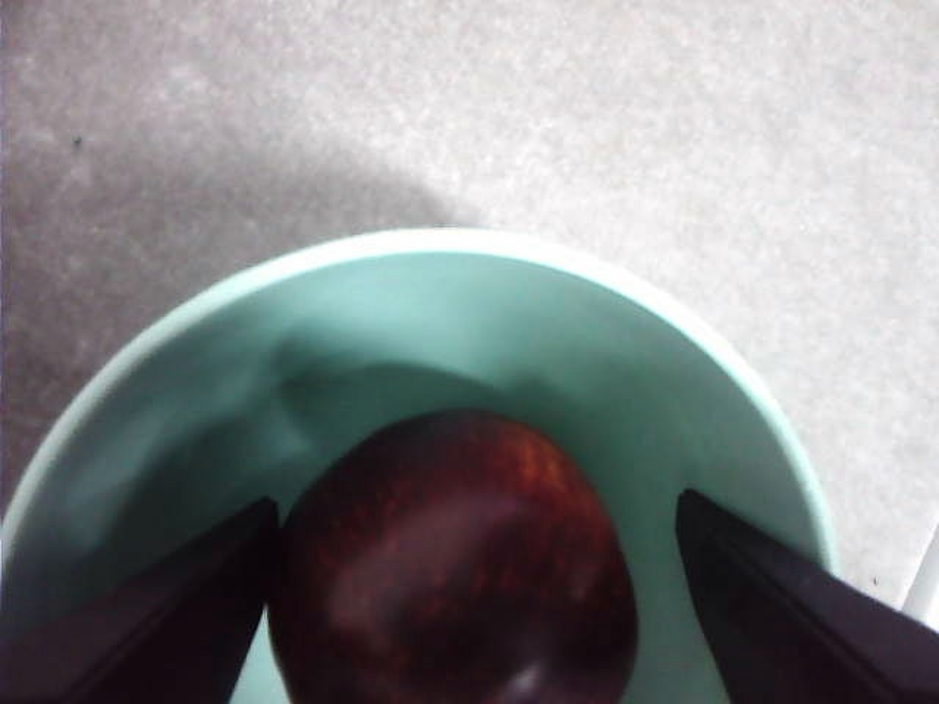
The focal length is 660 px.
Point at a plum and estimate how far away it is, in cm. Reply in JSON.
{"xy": [457, 565], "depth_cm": 9.4}
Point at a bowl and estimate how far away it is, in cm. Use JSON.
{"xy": [440, 302], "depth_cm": 12.3}
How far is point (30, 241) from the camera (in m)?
0.137
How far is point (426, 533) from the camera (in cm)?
9.6
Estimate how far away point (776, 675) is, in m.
0.089
